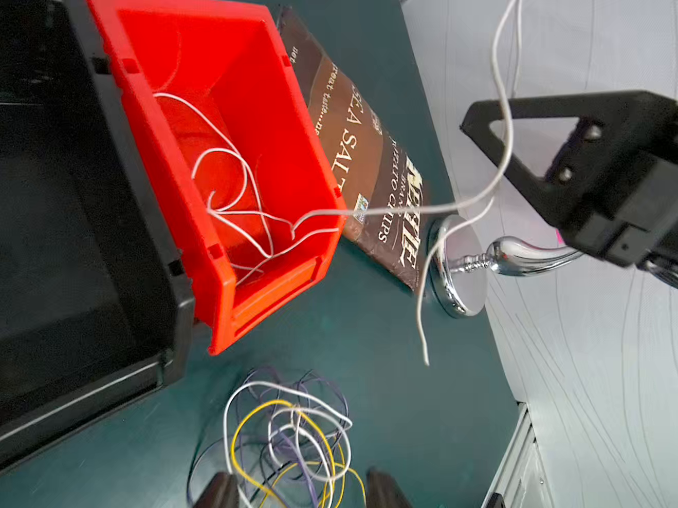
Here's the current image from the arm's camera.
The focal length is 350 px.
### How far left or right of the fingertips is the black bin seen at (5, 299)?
left: 0.153 m

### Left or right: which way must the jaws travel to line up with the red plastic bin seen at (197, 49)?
left

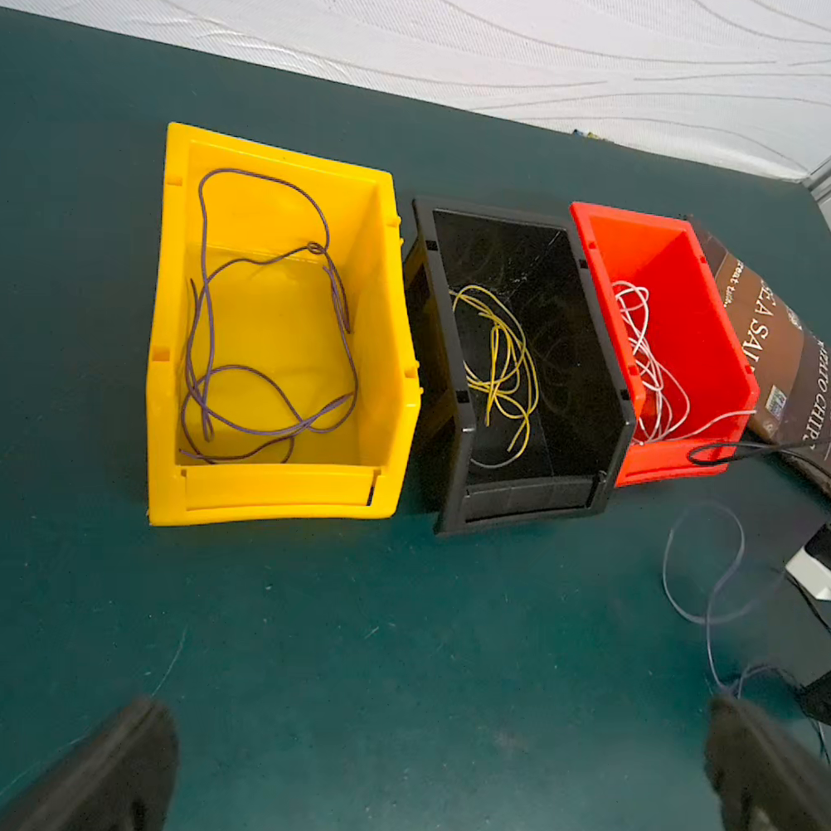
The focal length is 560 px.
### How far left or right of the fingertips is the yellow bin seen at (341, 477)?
left: 0.049 m

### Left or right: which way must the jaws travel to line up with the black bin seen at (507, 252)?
right

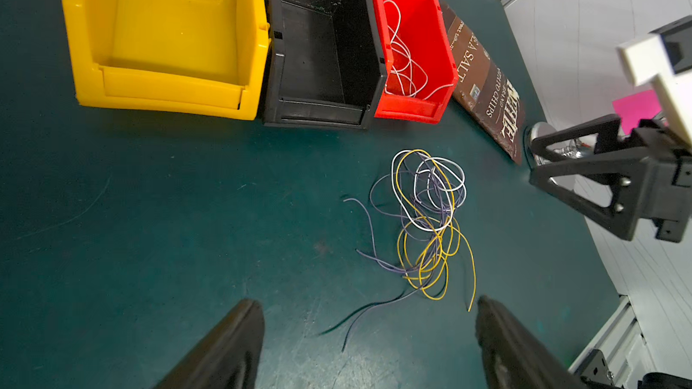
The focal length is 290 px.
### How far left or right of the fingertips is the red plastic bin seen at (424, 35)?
right: 0.081 m

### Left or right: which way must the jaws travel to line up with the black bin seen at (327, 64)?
left

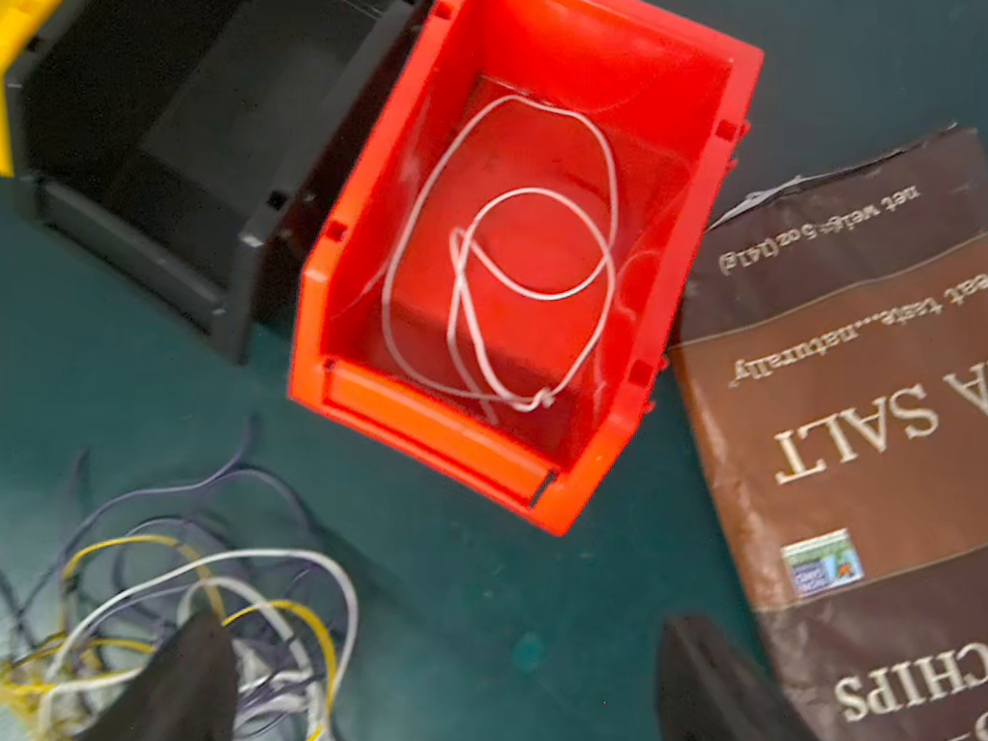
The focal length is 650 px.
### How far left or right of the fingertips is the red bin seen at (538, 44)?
right: 0.042 m

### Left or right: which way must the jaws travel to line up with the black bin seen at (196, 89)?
left

